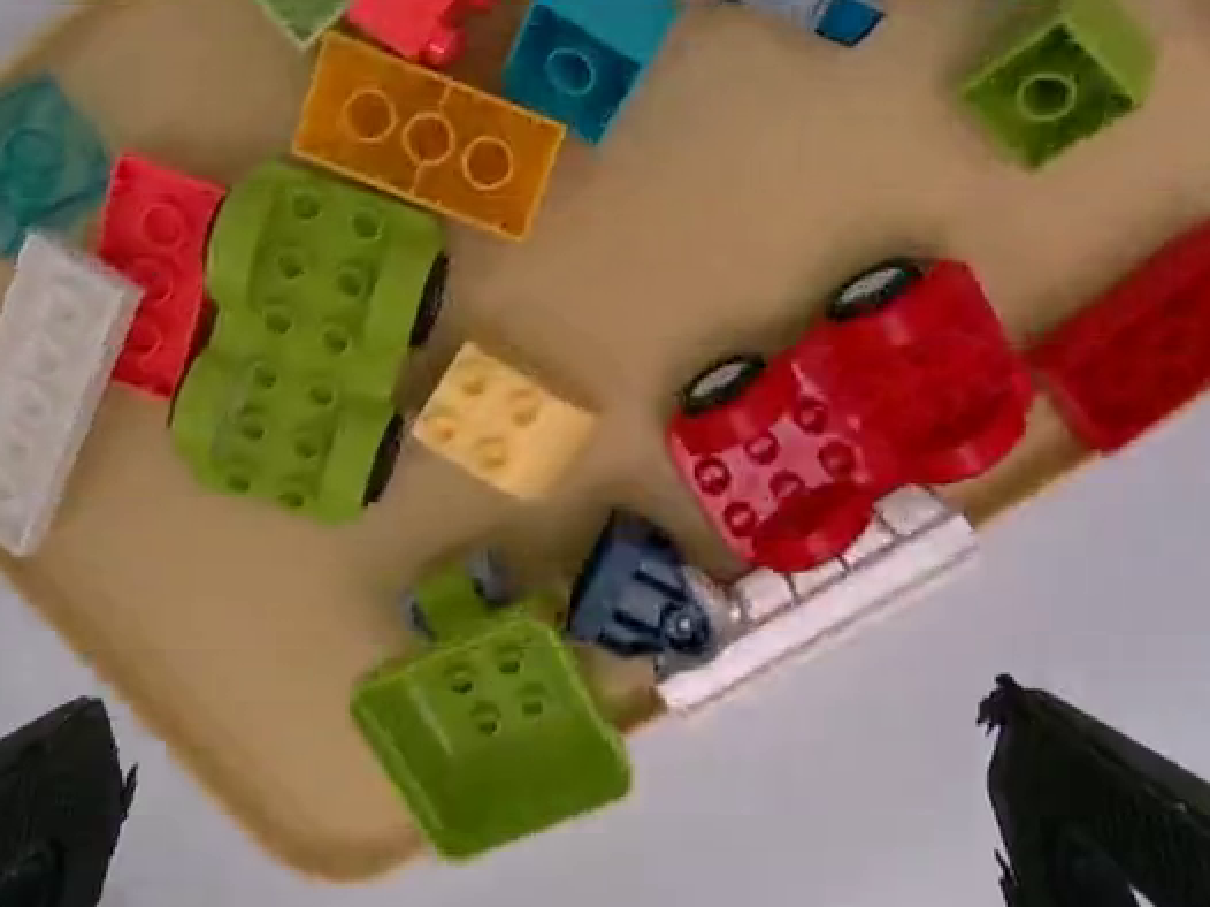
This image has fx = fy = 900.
> Please report the distance between the lens and the small yellow block @ column 491, row 420. Give it in cm. Format: JSON
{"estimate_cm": 25.3}
> The small yellow block @ column 491, row 420 — how wide is it in reality in cm? Format: JSON
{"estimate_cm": 4.3}
